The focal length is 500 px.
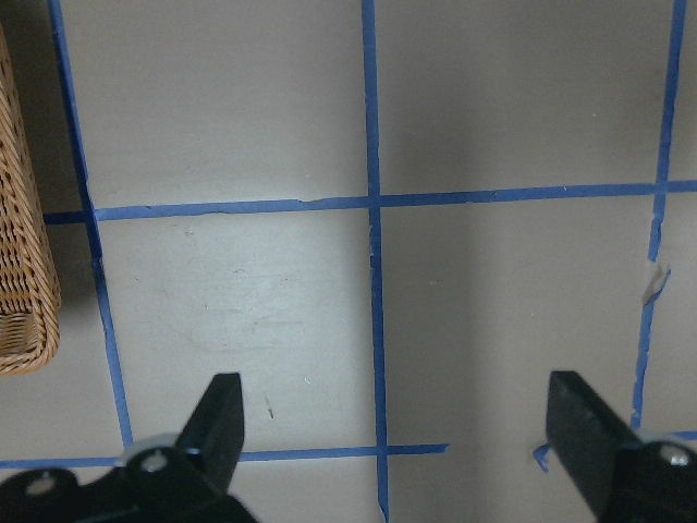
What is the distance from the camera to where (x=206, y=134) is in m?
0.412

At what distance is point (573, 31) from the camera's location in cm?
40.2

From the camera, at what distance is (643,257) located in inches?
17.09

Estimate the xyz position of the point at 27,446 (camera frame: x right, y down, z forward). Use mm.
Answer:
(-298, 170, 458)

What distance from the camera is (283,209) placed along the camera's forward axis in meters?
0.423

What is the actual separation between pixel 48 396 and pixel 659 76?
1.938ft

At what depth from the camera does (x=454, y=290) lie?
1.433 feet

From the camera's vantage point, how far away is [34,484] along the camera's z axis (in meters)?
0.090

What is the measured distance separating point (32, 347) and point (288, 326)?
0.197 m

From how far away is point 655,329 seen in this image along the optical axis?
1.459ft

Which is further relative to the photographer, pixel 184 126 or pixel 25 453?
pixel 25 453

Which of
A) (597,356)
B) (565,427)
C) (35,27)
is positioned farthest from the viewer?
(597,356)

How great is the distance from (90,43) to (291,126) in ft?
0.560

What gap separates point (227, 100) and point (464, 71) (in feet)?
0.634

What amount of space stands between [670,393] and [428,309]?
235mm

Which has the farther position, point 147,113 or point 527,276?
point 527,276

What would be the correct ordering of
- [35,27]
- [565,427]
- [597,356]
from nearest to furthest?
[565,427]
[35,27]
[597,356]

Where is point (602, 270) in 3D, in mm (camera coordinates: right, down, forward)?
(216, 9, 436)

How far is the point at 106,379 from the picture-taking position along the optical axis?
448 mm

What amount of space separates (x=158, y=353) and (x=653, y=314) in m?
0.438

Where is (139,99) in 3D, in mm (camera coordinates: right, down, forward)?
(-172, -130, 407)

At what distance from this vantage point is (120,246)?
0.428 m

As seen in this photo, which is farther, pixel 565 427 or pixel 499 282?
pixel 499 282
